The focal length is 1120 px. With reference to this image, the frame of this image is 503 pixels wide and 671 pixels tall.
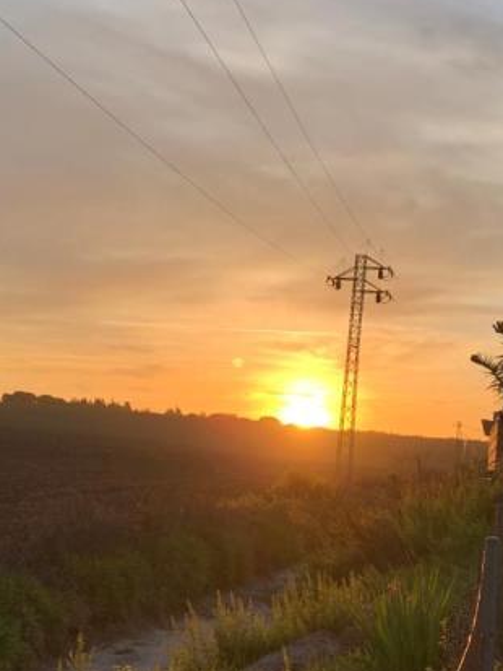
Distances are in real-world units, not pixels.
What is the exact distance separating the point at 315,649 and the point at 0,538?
21.4 feet

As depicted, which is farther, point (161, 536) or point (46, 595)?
point (161, 536)

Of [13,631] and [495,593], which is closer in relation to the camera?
[495,593]

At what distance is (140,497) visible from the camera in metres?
24.5

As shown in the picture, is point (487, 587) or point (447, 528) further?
point (447, 528)

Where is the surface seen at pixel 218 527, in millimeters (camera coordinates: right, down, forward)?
(-627, 3633, 20927)

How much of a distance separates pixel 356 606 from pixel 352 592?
1.15 meters

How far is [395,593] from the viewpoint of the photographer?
9.81m

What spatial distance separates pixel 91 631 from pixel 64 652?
1.19 metres

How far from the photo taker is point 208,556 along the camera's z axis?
63.8 ft

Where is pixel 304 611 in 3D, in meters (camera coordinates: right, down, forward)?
(0.58, 3.02, 12.03)

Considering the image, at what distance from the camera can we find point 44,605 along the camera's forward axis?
14060mm

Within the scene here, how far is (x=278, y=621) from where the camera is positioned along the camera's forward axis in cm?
1182

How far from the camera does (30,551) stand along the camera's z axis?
607 inches

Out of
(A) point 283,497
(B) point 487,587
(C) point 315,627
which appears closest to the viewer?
(B) point 487,587

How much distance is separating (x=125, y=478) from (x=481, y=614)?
33.2m

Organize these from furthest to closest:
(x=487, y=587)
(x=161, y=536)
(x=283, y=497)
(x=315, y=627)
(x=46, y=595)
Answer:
(x=283, y=497) > (x=161, y=536) > (x=46, y=595) > (x=315, y=627) > (x=487, y=587)

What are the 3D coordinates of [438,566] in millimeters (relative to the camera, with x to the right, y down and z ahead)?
(2139, 2639, 12603)

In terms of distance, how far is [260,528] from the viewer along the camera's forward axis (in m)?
22.3

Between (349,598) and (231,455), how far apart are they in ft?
214

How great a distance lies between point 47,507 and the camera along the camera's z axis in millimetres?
23537

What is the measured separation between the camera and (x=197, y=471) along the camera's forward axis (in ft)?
160

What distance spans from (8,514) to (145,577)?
21.6 feet
